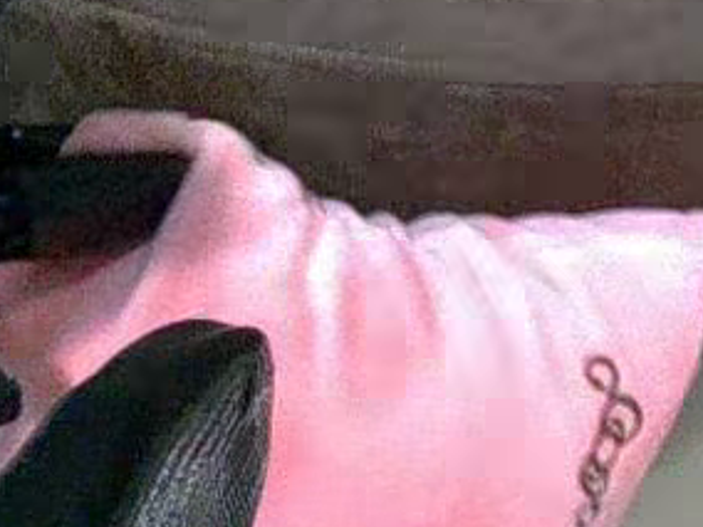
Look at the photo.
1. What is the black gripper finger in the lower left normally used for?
It is used to grasp and hold objects.
2. Would you say the point seen at column 399, row 352 lies more than 40 centimeters from where the camera is? Yes or no?
no
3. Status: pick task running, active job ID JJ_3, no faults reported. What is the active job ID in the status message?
JJ_3
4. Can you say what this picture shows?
It shows a close, blurry view of creased pink fabric with a dark curly design on it, with black gripper fingers at the left and a dark brownish material behind.
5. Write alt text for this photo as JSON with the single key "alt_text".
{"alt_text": "Close-up of wrinkled pink fabric with dark looping lettering, next to black gripper parts and a dark brown surface"}
